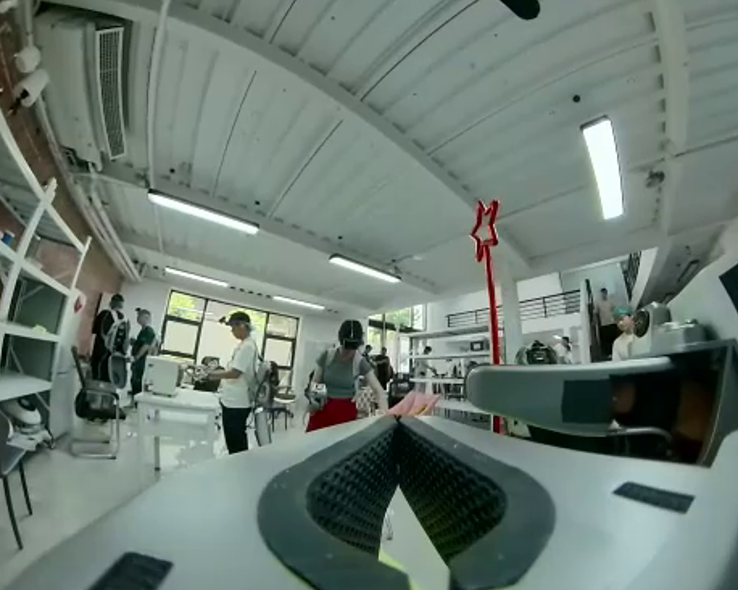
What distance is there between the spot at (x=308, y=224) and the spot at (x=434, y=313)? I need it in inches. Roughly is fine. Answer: It's about 191in.
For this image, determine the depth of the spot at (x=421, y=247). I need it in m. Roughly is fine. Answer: It's about 3.70m away.
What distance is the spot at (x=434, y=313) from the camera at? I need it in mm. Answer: That's 6969mm.
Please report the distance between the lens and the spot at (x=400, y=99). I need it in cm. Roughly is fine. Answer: Maybe 153cm.
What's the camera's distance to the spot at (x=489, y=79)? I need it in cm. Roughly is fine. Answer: The camera is 125cm from the spot at (x=489, y=79).
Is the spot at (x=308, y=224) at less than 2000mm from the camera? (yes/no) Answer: no
